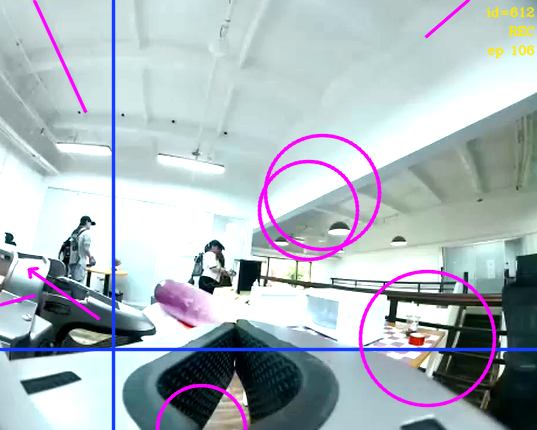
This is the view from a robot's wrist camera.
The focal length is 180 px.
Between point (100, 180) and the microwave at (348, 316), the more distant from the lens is point (100, 180).
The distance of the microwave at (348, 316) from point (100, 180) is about 5.10 m.
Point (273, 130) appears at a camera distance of 3.47 m.
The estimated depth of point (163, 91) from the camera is 2.42 m.
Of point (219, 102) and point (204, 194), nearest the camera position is point (219, 102).
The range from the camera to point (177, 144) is 3.51 m.
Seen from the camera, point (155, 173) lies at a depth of 3.70 m.
